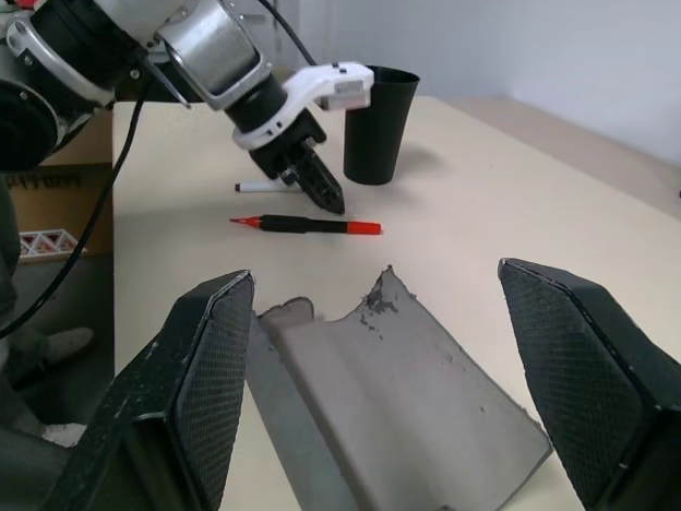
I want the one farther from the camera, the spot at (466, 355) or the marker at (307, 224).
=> The marker at (307, 224).
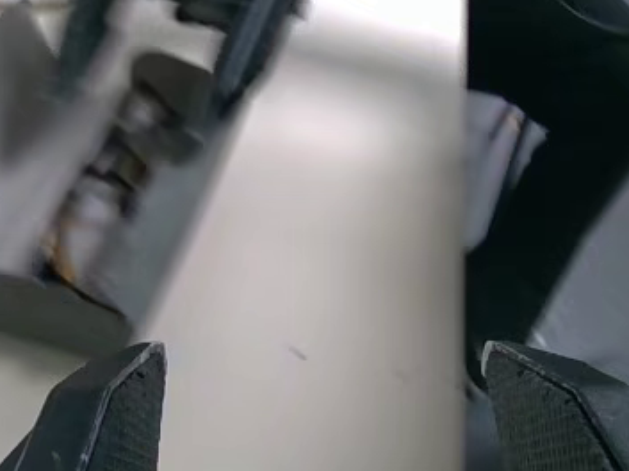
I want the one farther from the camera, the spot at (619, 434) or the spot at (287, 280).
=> The spot at (287, 280).
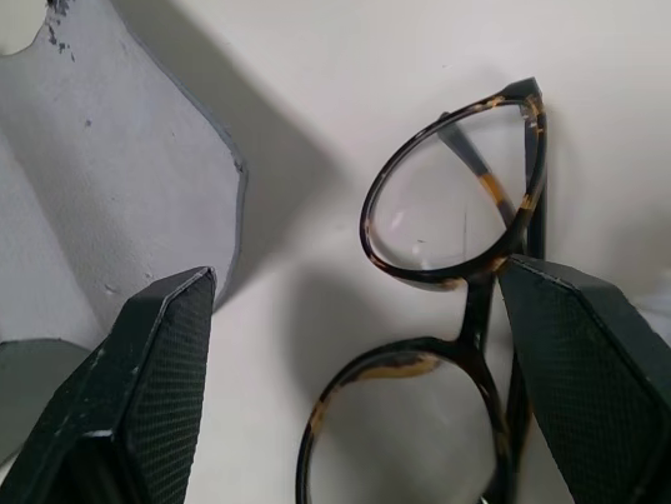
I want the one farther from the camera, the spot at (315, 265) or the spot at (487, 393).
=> The spot at (315, 265).
